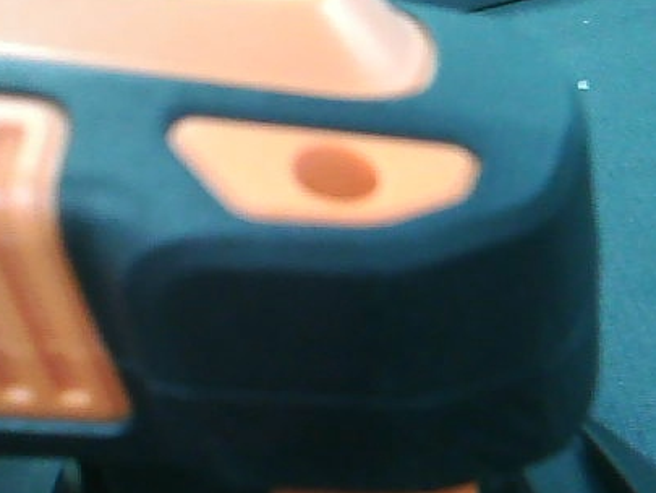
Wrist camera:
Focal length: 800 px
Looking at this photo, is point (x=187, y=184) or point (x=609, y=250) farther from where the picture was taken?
point (x=609, y=250)
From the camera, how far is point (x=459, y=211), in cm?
5.1
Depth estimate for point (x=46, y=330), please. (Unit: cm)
5.3
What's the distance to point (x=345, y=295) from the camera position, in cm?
4.9
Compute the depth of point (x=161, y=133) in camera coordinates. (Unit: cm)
5.3
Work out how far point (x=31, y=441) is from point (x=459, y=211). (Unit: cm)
3.4
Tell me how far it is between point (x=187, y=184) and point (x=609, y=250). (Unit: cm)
34.9
